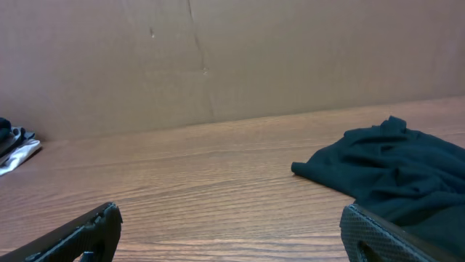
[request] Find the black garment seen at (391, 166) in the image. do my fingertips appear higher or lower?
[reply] Lower.
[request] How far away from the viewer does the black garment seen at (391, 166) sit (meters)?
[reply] 0.342 m.
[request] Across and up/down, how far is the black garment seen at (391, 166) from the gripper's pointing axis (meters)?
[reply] Right: 0.234 m / down: 0.119 m.
